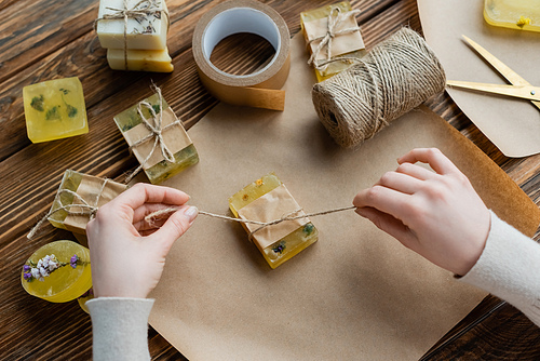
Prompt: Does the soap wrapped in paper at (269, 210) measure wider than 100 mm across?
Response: No.

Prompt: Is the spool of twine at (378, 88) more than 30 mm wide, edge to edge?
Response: Yes.

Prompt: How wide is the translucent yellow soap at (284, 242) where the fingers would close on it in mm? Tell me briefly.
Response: My estimate is 57 mm.

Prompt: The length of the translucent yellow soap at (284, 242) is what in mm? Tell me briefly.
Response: Best guess, 82 mm.

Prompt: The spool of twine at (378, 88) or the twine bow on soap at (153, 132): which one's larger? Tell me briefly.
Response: In real life, the spool of twine.

